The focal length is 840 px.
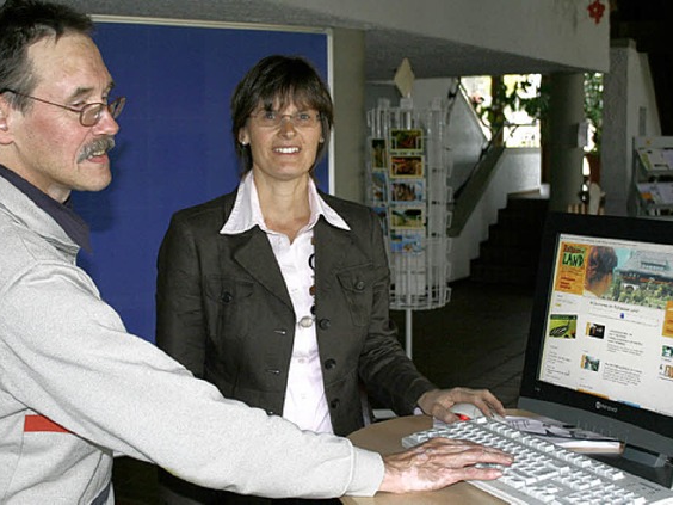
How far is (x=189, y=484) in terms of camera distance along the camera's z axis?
7.21 ft

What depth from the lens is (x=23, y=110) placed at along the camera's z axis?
1374 millimetres

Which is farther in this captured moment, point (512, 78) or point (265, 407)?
point (512, 78)

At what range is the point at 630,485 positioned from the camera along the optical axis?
1475mm

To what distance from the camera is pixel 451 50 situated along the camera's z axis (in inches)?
226

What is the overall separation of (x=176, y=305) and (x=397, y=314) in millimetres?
6642

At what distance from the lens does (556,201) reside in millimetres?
8406

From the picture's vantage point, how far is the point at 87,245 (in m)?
1.51

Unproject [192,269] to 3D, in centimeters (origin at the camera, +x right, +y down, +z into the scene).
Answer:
(-38, 4, 224)

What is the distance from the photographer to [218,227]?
90.2 inches

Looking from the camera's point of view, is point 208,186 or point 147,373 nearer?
point 147,373

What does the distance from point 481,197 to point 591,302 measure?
9338 millimetres

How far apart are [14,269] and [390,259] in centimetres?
376

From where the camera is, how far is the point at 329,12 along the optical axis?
386 centimetres

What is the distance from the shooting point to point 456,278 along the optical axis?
1050cm

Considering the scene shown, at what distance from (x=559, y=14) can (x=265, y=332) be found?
5.50 meters

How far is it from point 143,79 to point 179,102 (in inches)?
8.0

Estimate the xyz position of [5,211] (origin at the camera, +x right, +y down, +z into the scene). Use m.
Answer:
(-0.51, -0.06, 1.30)

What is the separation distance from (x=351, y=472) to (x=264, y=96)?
4.07 feet

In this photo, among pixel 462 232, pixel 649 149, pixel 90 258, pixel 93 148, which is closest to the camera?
pixel 93 148

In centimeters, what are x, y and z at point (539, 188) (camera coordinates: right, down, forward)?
(317, -101, 1316)

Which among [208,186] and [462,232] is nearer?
[208,186]

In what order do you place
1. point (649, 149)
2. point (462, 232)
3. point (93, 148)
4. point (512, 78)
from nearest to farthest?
point (93, 148) → point (649, 149) → point (462, 232) → point (512, 78)
